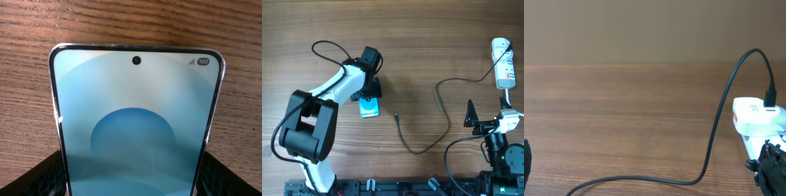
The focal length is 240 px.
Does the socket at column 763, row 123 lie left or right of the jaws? Confirmed: right.
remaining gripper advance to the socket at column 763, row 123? 7.4 in ahead.
